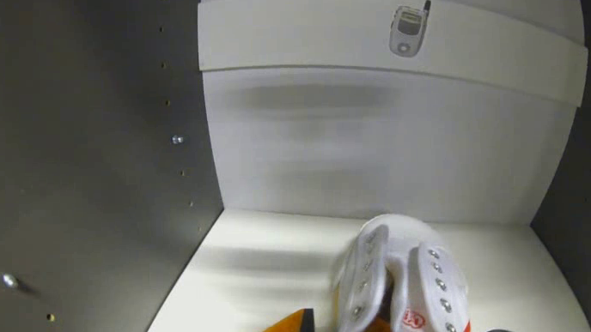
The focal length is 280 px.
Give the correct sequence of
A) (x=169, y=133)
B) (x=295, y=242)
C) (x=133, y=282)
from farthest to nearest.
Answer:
1. (x=295, y=242)
2. (x=169, y=133)
3. (x=133, y=282)

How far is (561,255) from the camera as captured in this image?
0.158 meters

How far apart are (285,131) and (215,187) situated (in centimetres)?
9.4

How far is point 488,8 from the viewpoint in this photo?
14.3 centimetres

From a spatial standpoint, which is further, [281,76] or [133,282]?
[281,76]

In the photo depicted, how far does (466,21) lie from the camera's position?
0.155m

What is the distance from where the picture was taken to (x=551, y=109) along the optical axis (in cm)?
16.5

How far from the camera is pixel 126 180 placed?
0.145 m

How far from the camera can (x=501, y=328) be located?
0.123m

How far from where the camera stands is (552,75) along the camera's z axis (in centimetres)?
15.0

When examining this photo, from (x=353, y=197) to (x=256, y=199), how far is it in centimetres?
9.3

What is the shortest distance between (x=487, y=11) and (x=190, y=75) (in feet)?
0.774

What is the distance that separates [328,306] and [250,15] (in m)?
0.248

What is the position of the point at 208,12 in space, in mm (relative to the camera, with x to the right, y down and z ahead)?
(-73, -142, 186)

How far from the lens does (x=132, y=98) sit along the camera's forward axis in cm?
14.4

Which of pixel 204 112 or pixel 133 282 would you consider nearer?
pixel 133 282

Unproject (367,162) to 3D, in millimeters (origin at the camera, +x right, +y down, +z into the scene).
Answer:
(59, -4, 229)

